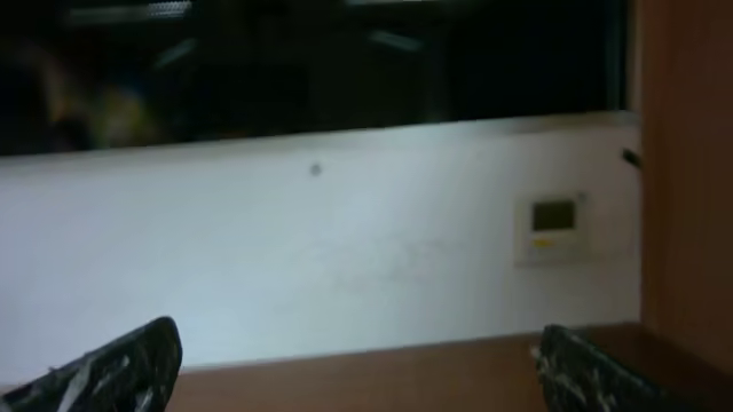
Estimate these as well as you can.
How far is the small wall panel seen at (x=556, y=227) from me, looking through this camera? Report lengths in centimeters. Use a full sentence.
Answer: The distance from the camera to the small wall panel seen at (x=556, y=227) is 66 centimeters.
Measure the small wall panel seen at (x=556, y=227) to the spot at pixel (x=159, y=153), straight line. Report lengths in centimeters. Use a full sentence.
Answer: A straight line from the small wall panel seen at (x=556, y=227) to the spot at pixel (x=159, y=153) would be 70 centimeters long.
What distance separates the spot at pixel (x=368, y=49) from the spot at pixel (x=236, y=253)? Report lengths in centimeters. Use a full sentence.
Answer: The distance separating the spot at pixel (x=368, y=49) and the spot at pixel (x=236, y=253) is roughly 42 centimeters.
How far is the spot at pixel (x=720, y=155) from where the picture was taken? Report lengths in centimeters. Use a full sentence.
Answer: The range from the camera to the spot at pixel (x=720, y=155) is 53 centimeters.
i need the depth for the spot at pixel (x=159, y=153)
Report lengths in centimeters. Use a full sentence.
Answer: The depth of the spot at pixel (x=159, y=153) is 62 centimeters.
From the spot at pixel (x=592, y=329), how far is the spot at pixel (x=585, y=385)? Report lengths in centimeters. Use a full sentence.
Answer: The distance of the spot at pixel (x=592, y=329) from the spot at pixel (x=585, y=385) is about 74 centimeters.
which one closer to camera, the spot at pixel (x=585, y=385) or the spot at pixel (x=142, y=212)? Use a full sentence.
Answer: For the spot at pixel (x=585, y=385) versus the spot at pixel (x=142, y=212), closer to the camera is the spot at pixel (x=585, y=385).
